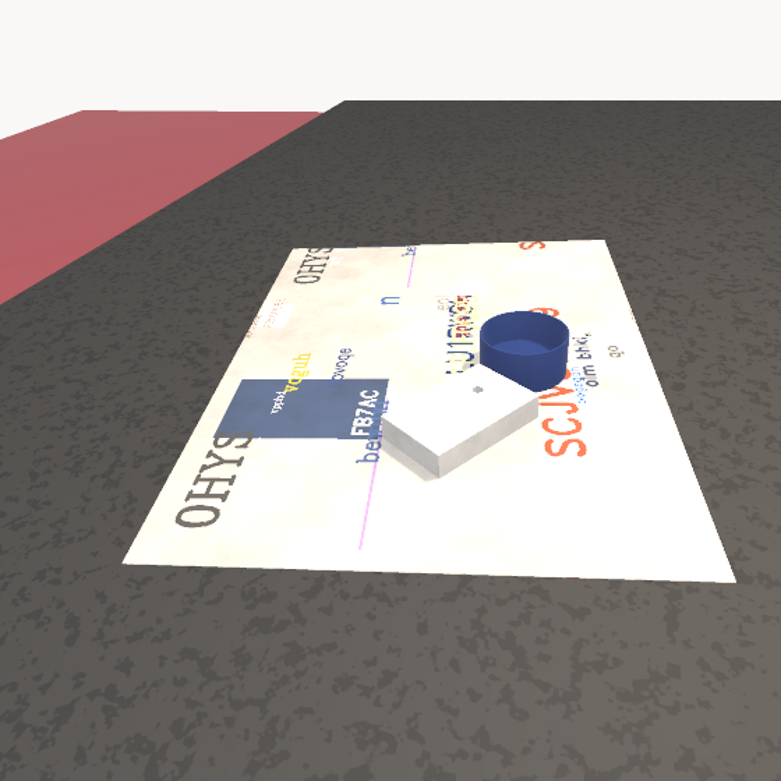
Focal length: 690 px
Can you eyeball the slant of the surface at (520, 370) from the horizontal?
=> approx. 90°
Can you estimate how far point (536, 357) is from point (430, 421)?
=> approx. 9.6 cm
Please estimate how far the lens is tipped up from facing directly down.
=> approx. 56°
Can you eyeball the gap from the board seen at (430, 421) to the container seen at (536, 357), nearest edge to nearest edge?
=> approx. 0.6 cm
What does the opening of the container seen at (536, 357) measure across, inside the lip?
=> approx. 6.4 cm
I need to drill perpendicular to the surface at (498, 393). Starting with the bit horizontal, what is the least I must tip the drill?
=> approx. 90°
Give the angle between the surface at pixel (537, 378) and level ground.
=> approx. 90°
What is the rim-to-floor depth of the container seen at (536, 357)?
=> approx. 2.6 cm
